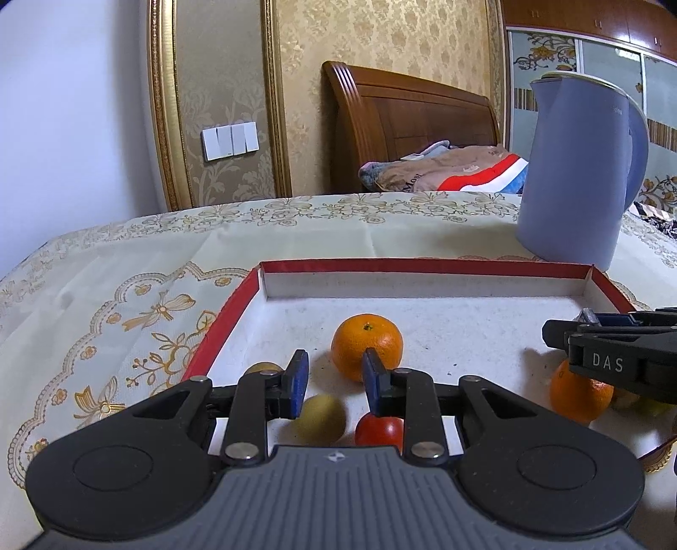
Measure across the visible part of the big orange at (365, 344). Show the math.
True size ≈ 4.3 cm
Edges: (331, 358), (399, 332)
Apparent size = √((399 − 331)² + (358 − 332)²) = 73 px
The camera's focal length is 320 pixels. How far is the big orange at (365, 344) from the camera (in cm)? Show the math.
Depth = focal length × true size / apparent size = 320 × 4.3 / 73 = 18.8 cm
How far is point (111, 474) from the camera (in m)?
0.043
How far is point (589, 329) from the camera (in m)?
0.126
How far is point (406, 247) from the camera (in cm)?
34.8
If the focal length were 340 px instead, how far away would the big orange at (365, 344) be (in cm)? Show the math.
Depth = focal length × true size / apparent size = 340 × 4.3 / 73 = 20.0 cm
